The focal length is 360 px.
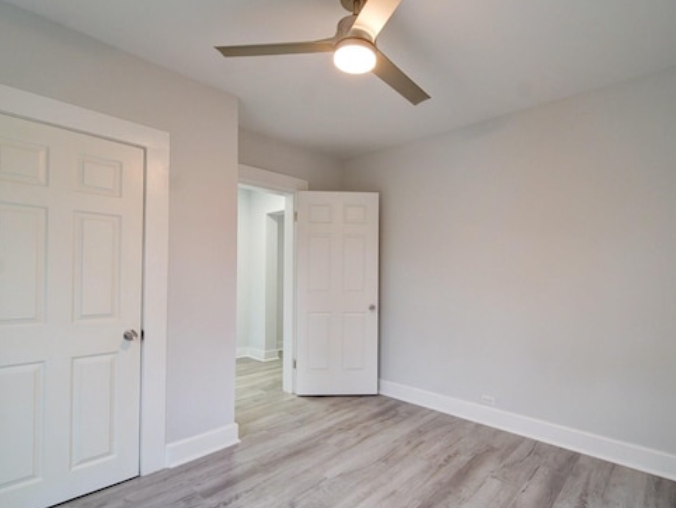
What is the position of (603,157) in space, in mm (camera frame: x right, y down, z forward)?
(1879, -664, 2455)

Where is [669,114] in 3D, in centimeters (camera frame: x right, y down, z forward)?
(212, -88, 222)

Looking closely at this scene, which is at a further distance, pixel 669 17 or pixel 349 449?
pixel 349 449

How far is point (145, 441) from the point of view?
88.3 inches

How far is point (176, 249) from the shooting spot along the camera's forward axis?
244cm

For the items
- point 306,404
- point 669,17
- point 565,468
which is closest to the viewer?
point 669,17

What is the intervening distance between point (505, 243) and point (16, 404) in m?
3.32

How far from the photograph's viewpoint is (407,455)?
2.40m

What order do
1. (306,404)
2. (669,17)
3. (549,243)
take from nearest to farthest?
(669,17), (549,243), (306,404)

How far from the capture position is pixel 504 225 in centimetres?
293

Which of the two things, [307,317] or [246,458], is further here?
[307,317]

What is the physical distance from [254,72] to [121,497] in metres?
2.69

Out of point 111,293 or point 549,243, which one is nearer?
point 111,293

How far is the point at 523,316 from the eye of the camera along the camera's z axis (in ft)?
9.08

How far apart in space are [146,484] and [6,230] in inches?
62.8

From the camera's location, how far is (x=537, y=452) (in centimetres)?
240

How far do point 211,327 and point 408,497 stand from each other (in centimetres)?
170

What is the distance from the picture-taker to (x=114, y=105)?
7.40 ft

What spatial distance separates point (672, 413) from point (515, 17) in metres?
2.53

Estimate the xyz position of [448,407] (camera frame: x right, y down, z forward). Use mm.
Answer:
(1027, 1428, 3150)

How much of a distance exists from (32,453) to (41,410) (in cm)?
22

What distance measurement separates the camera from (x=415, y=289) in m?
3.53

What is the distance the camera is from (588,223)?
2.50 meters
